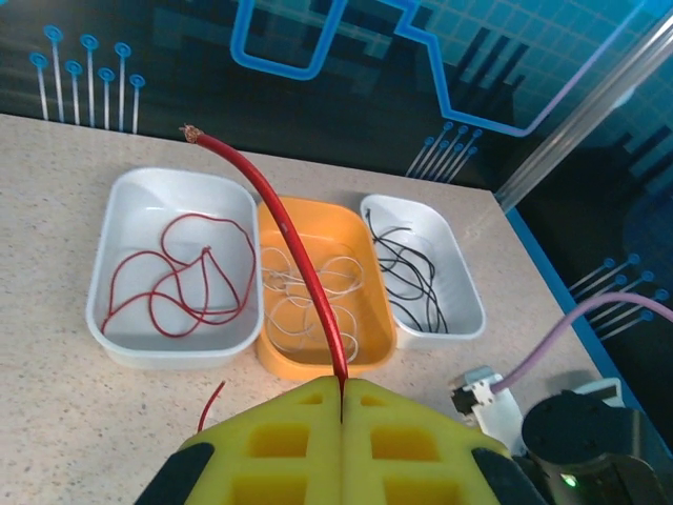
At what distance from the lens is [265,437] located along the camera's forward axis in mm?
71

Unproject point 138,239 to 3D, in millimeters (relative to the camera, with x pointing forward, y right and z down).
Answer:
(497, -242, -15)

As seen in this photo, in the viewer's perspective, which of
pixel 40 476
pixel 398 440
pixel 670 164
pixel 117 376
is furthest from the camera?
pixel 670 164

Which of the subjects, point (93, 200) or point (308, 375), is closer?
point (308, 375)

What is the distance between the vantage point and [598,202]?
2.541ft

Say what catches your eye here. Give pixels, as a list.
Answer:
- red cable [293,241]

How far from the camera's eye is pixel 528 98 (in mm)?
744

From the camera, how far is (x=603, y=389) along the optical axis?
23.95 inches

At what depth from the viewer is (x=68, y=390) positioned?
377 mm

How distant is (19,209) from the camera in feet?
1.518

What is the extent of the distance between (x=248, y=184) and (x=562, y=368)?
58.3 cm

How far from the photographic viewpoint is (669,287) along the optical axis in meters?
0.665

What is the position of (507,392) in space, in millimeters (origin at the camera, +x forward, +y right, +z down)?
(346, 146, 120)

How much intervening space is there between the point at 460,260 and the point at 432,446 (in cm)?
58.9

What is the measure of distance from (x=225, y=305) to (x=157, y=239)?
0.402 ft

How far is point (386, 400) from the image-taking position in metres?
0.078

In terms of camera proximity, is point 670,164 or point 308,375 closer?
point 308,375

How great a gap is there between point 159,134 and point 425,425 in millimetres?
656
